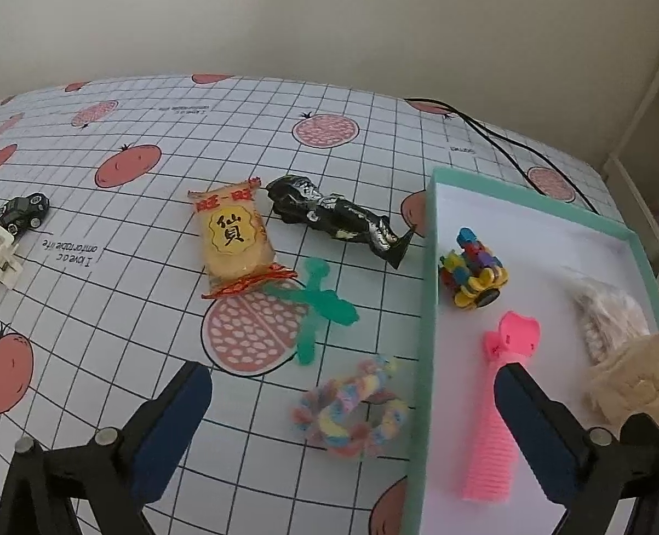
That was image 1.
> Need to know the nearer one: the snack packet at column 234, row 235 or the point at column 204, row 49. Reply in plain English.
Pretty sure it's the snack packet at column 234, row 235.
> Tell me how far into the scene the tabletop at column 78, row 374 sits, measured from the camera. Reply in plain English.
I'd say 158 mm.
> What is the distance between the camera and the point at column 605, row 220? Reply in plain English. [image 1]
Close to 242 mm.
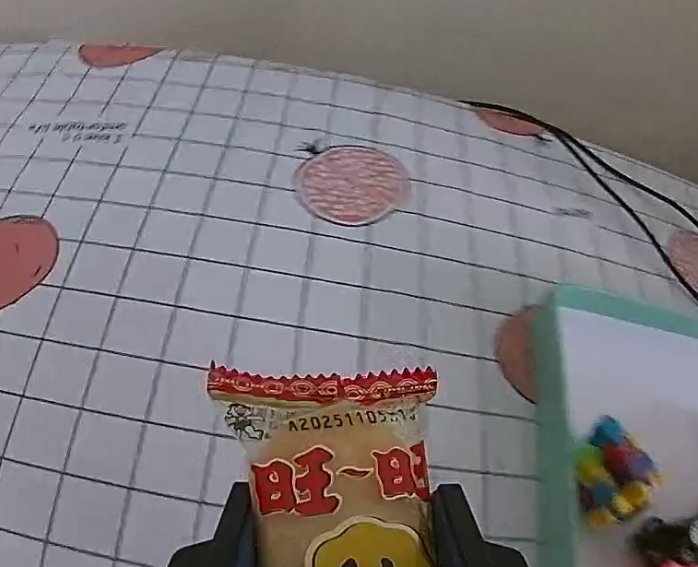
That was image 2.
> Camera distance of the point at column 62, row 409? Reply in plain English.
215 mm or so.
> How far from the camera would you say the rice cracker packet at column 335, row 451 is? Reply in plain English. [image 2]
115 mm.
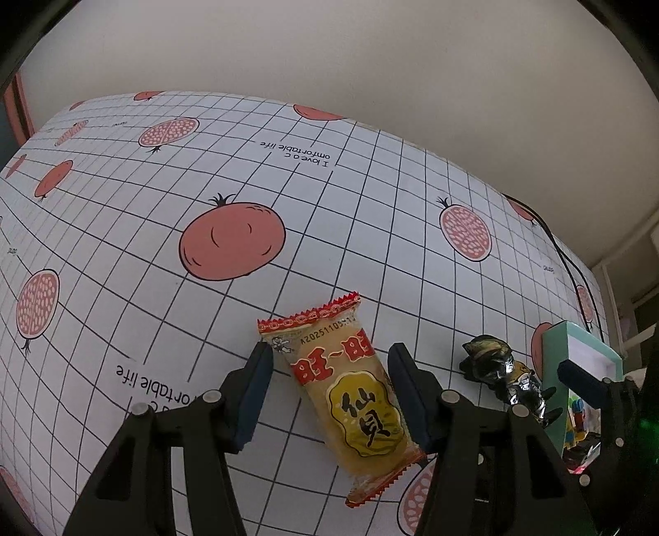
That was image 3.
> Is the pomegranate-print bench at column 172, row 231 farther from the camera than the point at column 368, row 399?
Yes.
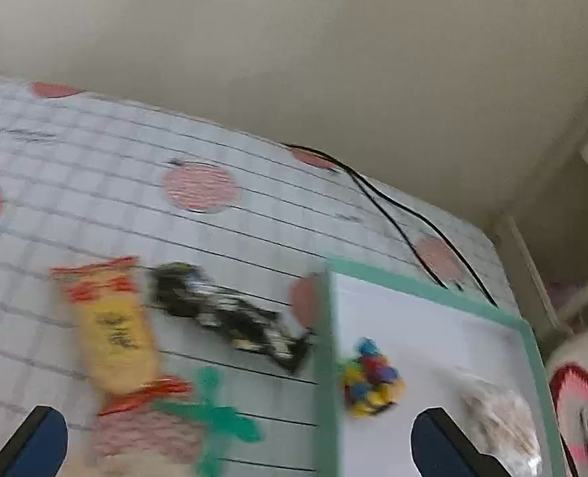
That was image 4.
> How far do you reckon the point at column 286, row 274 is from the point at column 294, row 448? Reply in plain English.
It's about 135 mm.
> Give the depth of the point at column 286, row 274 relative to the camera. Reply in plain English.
The point at column 286, row 274 sits about 312 mm away.
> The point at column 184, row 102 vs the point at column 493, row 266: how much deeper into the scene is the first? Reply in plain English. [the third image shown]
About 33 mm.
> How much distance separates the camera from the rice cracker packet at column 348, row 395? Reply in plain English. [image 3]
I'd estimate 104 mm.
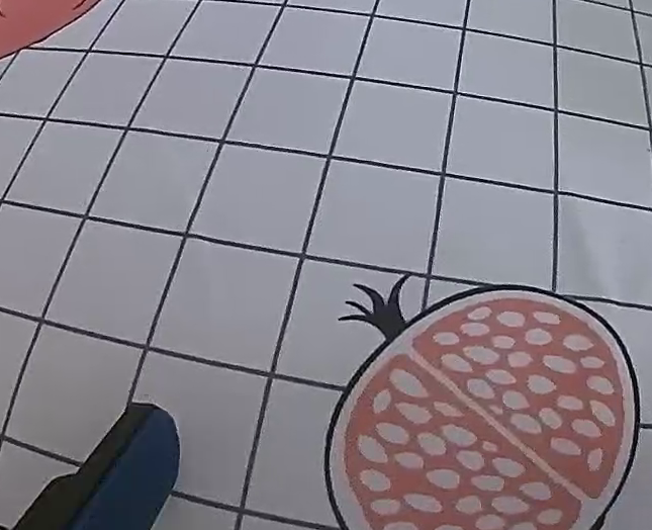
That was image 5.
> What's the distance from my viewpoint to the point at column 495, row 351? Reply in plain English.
The point at column 495, row 351 sits about 131 mm away.
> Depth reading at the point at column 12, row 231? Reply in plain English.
That's 152 mm.
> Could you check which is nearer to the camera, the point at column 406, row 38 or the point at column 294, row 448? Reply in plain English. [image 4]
The point at column 294, row 448 is closer to the camera.
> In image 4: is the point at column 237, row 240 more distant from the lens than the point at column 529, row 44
No.
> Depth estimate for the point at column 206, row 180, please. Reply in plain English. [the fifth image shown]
157 mm.
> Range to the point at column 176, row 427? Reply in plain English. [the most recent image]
About 127 mm from the camera.
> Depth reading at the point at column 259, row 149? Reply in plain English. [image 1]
Approximately 294 mm.
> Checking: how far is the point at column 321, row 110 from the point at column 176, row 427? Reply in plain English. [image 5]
91 mm or so.
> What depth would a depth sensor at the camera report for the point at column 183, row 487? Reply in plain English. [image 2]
About 207 mm from the camera.
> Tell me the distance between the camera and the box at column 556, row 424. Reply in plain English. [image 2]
It's 229 mm away.
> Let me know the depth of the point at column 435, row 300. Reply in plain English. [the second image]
Approximately 287 mm.
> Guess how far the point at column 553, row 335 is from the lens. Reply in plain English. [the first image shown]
Roughly 197 mm.
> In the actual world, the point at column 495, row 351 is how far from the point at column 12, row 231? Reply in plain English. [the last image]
roughly 126 mm
